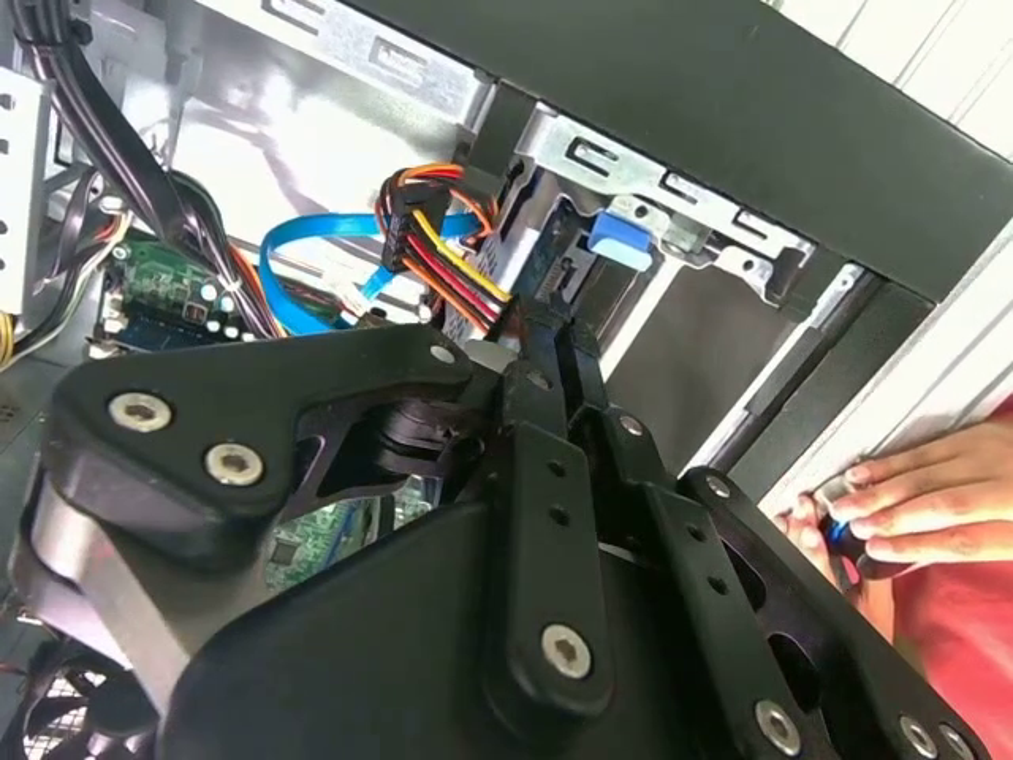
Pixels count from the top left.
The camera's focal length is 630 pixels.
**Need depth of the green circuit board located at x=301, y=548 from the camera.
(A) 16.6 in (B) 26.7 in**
A

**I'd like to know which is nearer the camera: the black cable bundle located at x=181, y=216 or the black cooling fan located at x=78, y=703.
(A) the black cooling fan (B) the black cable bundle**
B

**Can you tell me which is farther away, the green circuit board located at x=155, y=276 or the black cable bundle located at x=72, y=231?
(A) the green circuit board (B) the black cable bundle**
A

